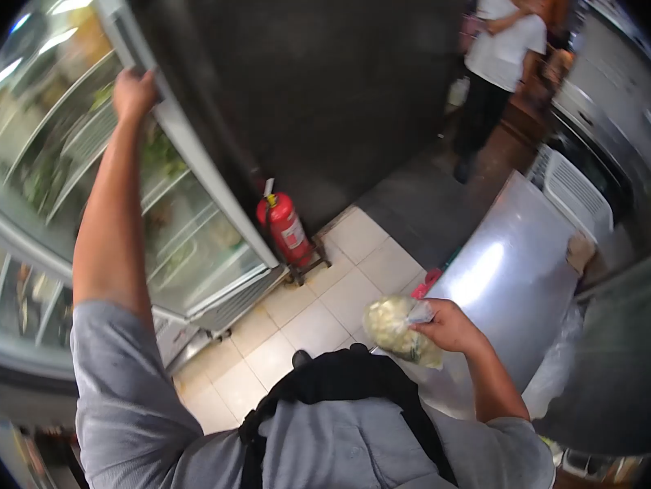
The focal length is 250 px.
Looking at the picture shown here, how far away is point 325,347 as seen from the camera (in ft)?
4.17

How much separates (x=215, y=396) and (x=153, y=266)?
3.156ft

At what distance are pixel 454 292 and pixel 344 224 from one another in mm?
1091

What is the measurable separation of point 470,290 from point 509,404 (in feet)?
1.16

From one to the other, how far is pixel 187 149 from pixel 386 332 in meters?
0.53

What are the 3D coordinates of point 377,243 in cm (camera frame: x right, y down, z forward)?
(31.9, -0.8, 150.8)

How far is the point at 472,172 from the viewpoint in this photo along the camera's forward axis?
1.68 m

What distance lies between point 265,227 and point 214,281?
14.09 inches

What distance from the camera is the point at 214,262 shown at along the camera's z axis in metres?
1.00

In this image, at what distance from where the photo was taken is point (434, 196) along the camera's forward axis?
1671 mm

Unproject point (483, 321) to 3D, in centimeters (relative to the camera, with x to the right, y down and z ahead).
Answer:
(44.0, 21.0, 57.3)

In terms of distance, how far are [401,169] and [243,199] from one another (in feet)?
3.75

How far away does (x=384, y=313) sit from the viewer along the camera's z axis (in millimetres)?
423

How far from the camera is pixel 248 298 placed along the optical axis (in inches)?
47.10

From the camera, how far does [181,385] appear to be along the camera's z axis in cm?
129.0

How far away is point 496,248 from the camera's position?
0.60 m

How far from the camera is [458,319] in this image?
33.0 centimetres

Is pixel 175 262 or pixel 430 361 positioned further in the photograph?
pixel 175 262

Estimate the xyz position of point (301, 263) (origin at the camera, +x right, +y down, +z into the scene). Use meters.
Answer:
(-0.132, 0.102, 1.380)
